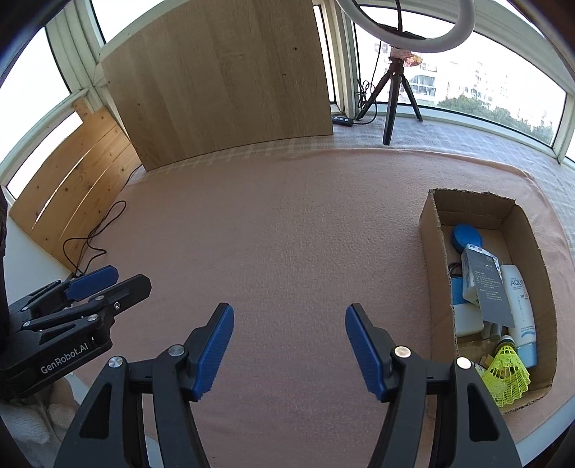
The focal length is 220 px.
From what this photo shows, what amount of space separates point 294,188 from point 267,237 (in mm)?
103

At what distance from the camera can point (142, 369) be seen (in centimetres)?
6.2

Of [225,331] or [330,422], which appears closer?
[225,331]

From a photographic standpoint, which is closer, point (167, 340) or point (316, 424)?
point (316, 424)

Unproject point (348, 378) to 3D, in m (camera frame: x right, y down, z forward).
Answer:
(0.062, 0.134, 0.197)

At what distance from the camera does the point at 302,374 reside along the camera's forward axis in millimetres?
209

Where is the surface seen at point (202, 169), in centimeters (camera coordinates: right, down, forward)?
(-20.2, -18.9, 47.0)

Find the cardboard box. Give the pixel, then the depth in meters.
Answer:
(437, 288), 0.198 meters

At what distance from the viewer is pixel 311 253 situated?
288 millimetres

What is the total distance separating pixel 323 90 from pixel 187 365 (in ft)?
1.59

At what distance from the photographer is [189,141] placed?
0.48 metres

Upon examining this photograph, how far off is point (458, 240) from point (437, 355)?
149mm

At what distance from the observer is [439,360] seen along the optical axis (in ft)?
0.52

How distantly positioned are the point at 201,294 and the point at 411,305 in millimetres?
271

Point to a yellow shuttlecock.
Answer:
(507, 374)

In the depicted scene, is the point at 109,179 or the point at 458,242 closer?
the point at 458,242

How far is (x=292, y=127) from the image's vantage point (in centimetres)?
44.1

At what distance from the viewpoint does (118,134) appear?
493 mm

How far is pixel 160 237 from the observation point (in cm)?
37.1
